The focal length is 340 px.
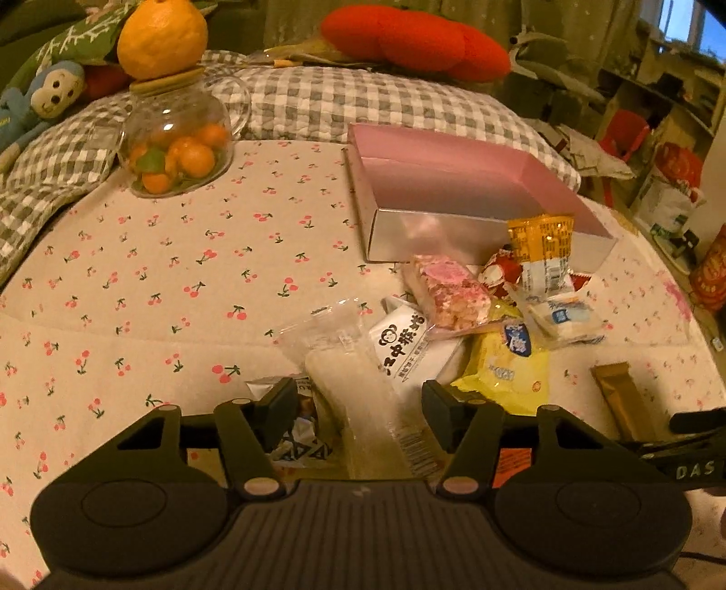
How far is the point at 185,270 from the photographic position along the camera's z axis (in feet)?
0.786

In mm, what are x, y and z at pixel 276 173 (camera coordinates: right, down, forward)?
(-93, -149, 346)

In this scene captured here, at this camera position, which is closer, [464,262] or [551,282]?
[551,282]

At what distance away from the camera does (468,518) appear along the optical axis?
4.9 centimetres

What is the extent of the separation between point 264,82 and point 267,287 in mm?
334

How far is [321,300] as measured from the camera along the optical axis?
0.768ft

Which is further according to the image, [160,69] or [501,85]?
[501,85]

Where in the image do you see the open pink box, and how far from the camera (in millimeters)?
[453, 181], 377 millimeters

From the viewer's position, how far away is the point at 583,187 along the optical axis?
133.5 cm

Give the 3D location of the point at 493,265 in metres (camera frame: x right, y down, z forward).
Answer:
(0.098, -0.031, 0.232)

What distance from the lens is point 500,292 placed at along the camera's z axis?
0.745ft

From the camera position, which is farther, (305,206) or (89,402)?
(305,206)

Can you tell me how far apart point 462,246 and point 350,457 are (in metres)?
0.182

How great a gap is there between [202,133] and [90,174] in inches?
6.02

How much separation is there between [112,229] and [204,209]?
0.102 meters

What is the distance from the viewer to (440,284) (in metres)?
0.198

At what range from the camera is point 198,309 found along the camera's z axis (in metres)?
0.216

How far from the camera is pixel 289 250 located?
0.872 ft

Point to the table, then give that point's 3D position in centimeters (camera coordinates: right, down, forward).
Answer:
(135,282), at (-17.8, -2.1, 22.5)

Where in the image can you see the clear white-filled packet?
[358,390]
